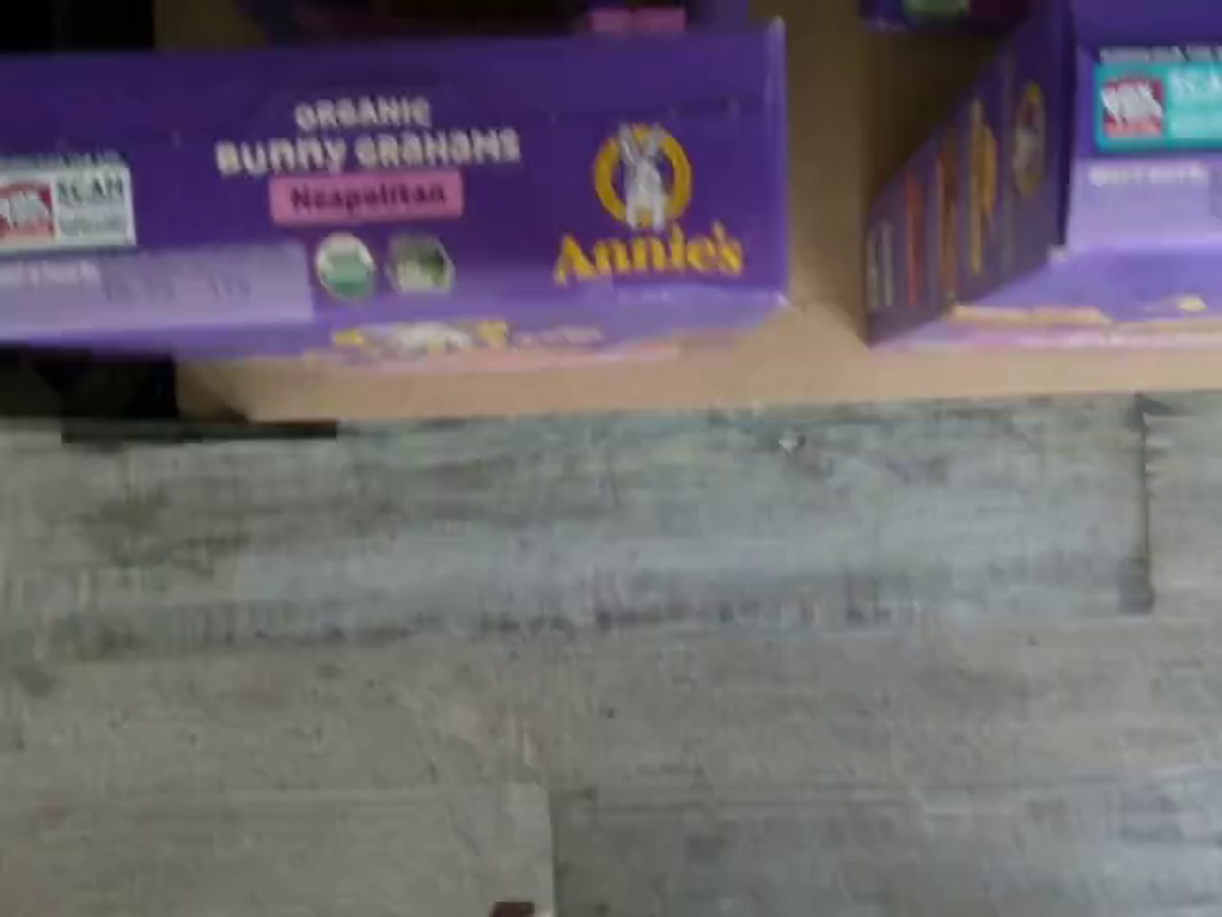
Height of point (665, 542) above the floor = 0.0 inches
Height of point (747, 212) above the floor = 10.7 inches
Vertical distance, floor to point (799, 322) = 2.8 inches
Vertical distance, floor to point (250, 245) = 10.8 inches
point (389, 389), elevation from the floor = 2.9 inches
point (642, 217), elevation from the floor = 10.8 inches
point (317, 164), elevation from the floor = 10.8 inches
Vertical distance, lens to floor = 18.2 inches
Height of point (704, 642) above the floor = 0.0 inches
